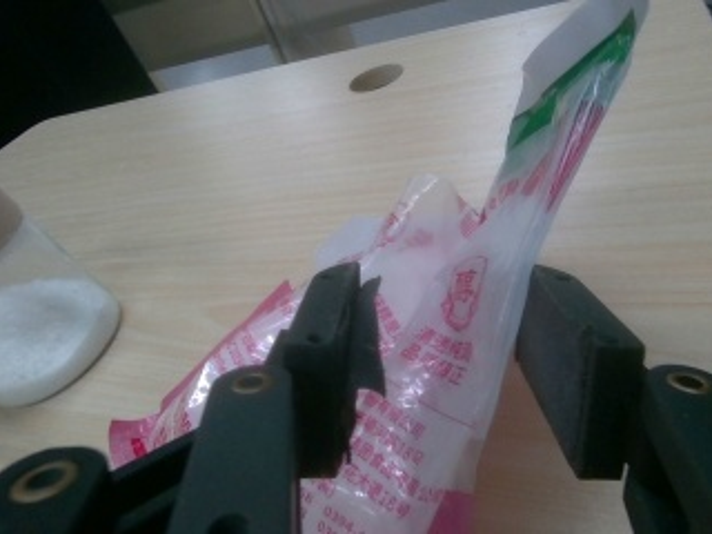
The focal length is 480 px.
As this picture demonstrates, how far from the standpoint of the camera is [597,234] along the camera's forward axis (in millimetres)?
210

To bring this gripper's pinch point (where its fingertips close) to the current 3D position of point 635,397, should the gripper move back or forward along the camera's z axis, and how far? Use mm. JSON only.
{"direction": "back", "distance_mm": 44}

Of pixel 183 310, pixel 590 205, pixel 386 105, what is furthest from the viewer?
pixel 386 105

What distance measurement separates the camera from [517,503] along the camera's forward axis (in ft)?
0.491

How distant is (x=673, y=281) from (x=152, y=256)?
300mm

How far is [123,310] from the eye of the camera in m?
0.299

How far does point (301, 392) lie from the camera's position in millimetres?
72

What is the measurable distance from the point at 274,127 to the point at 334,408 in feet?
1.231

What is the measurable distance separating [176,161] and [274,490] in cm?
42.7

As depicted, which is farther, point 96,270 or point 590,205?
point 96,270

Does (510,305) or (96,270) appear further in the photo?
(96,270)

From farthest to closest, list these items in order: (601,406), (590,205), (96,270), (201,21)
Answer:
(201,21) → (96,270) → (590,205) → (601,406)

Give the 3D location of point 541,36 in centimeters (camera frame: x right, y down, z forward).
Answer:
(14.8, -18.3, 37.1)

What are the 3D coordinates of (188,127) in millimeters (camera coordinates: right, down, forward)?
(-163, -136, 484)

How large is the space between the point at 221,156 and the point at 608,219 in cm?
30.8

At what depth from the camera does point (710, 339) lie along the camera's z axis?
159mm

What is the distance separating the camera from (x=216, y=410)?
0.063 meters

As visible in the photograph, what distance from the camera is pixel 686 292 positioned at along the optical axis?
0.570ft

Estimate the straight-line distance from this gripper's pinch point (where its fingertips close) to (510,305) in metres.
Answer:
0.028

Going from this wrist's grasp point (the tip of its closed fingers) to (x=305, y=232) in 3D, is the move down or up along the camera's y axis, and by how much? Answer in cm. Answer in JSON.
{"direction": "up", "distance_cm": 2.9}

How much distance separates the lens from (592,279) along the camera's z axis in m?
0.194

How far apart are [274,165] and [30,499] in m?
0.329

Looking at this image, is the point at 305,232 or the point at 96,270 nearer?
the point at 305,232

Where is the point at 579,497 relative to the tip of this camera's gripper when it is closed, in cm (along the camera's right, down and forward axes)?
(5.1, 6.3, 3.2)

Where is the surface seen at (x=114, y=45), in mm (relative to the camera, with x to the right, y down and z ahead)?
(-645, -596, 1347)

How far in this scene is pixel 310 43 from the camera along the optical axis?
1787mm

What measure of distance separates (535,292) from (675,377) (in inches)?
1.11
